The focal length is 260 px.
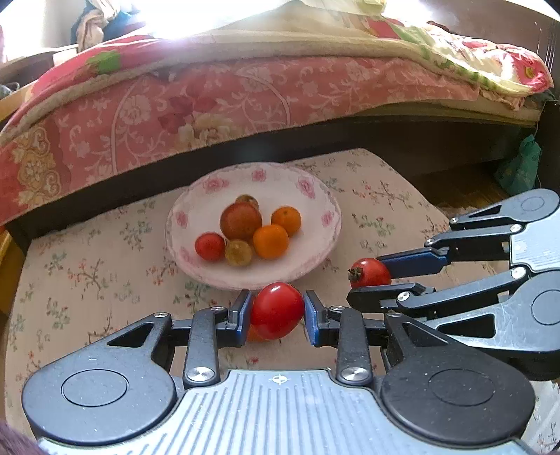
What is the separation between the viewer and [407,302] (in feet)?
0.391

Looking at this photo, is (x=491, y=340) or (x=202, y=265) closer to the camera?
(x=491, y=340)

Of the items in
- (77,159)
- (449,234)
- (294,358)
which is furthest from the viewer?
(77,159)

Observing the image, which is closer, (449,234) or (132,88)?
(449,234)

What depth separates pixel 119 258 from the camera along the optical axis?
10.32 inches

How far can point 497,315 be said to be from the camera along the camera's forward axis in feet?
0.236

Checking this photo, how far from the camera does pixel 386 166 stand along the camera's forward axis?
37.3cm

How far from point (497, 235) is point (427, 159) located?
0.488 meters

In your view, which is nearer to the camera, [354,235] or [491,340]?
[491,340]

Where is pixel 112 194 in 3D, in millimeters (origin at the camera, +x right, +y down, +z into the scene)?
(-230, -58, 304)

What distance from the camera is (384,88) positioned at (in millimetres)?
365

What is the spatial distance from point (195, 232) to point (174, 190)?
0.337ft

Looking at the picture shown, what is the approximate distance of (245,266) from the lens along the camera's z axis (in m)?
0.248

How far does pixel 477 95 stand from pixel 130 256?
2.470 ft

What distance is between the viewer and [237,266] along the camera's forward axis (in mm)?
246

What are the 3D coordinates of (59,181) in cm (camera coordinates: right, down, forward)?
(-30.0, -7.5, 25.7)

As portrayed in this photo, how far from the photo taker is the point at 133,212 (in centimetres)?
31.3

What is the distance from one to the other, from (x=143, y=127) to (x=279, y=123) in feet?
0.605

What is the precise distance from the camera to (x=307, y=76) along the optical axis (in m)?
0.317

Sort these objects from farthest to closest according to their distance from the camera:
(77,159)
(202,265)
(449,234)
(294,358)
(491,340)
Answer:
(77,159) → (202,265) → (294,358) → (449,234) → (491,340)

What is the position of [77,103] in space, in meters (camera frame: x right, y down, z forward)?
(-0.265, -0.175, 0.231)

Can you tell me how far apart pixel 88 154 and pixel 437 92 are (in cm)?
60.2

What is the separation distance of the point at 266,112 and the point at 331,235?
0.648 ft
